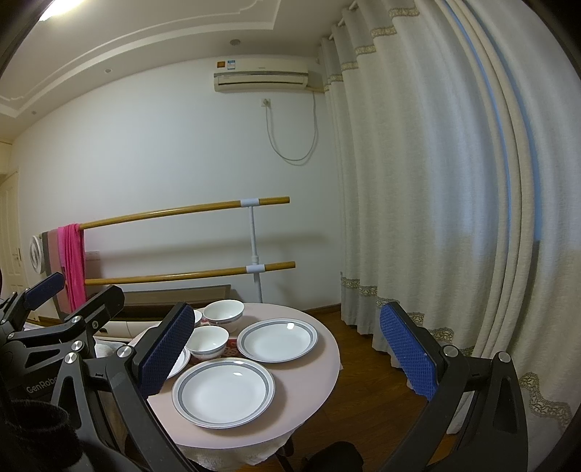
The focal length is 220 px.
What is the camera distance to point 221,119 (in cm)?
158.8

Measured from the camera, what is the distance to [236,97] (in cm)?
158.0

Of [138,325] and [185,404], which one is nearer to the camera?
[185,404]

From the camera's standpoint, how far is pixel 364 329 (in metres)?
1.450

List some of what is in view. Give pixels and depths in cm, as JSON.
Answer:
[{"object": "cream curtain", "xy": [436, 182], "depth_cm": 73.7}, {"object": "wooden floor", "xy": [367, 378], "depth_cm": 104.0}]

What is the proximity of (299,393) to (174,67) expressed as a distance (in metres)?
2.372

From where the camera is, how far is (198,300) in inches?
56.66

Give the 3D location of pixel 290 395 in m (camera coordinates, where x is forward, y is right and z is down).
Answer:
(0.337, 0.008, 0.285)

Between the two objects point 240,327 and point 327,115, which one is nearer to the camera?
point 240,327

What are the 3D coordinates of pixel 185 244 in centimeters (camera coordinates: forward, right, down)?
(166.7, -80.7, 4.7)

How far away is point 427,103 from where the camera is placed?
0.682m

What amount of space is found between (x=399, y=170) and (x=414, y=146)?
15.5cm

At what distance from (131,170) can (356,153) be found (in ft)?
5.736

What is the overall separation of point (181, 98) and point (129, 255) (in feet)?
4.612

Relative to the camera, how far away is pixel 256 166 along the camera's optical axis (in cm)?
169.8

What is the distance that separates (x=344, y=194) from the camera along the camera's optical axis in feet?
5.087

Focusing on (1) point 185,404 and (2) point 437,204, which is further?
(2) point 437,204

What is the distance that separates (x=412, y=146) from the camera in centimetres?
84.4
